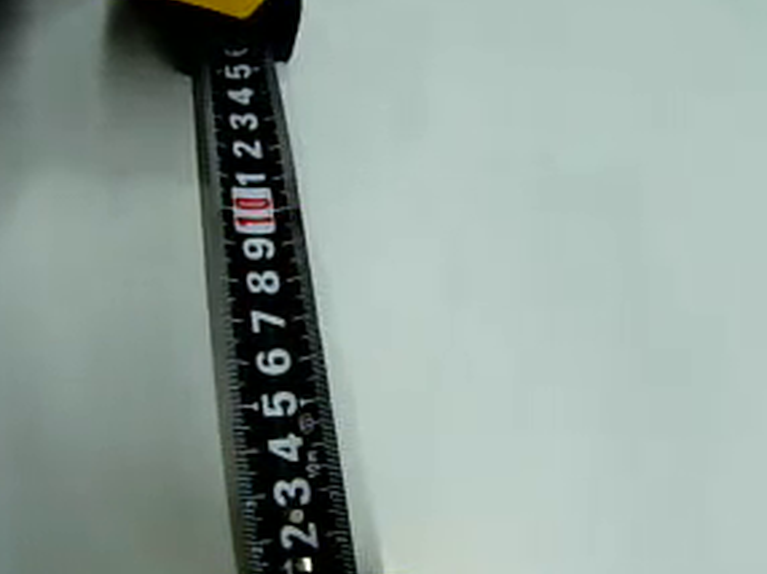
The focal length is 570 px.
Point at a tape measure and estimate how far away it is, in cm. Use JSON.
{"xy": [280, 422], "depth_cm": 11.8}
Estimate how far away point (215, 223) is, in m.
0.135
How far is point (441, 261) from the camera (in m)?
0.152
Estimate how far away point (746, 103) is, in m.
0.179
